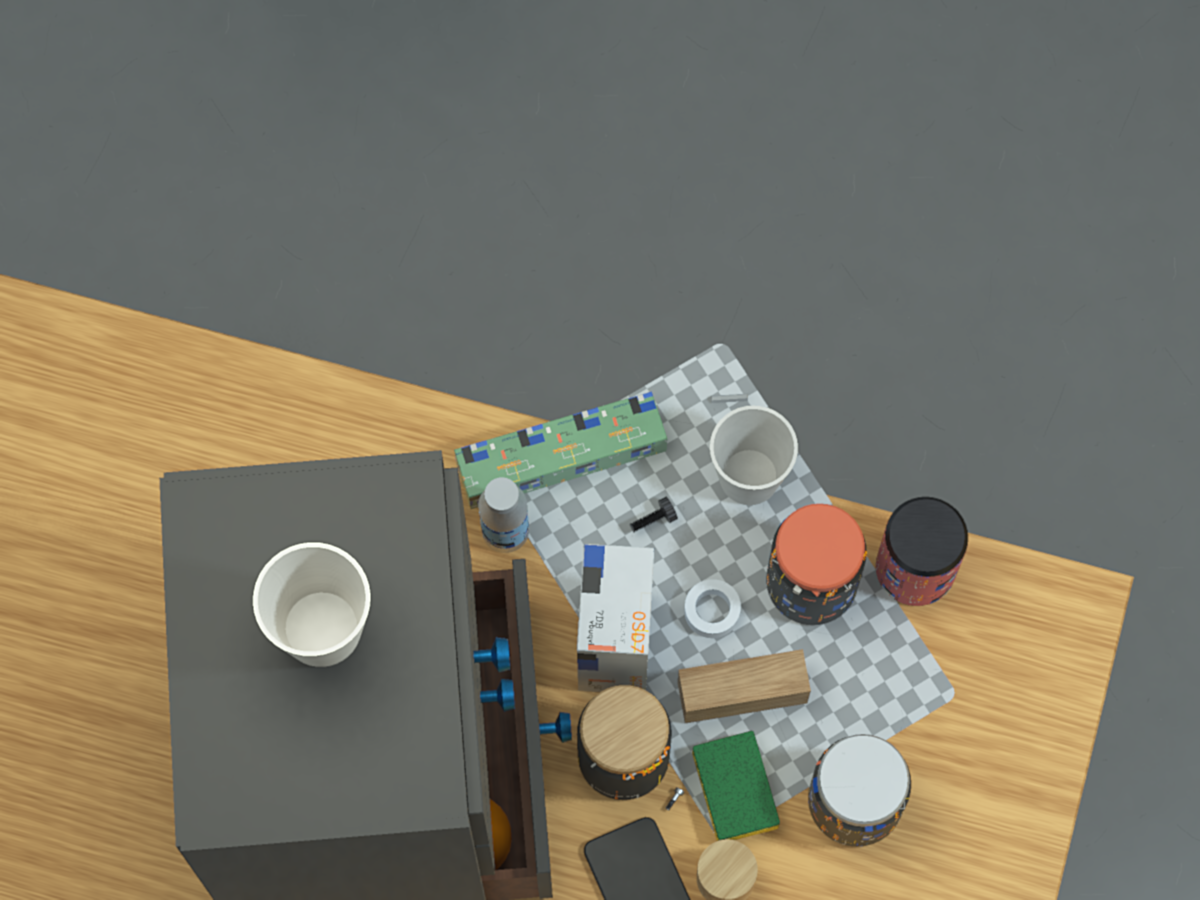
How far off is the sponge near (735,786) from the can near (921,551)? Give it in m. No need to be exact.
0.3 meters
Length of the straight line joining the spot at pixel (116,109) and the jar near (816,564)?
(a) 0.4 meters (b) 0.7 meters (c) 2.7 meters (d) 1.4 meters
d
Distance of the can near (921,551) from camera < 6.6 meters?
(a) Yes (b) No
a
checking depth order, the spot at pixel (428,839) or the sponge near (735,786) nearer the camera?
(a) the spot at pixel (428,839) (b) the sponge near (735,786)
a
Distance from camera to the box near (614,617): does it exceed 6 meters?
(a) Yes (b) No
b
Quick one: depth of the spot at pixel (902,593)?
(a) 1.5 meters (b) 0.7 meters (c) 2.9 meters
c
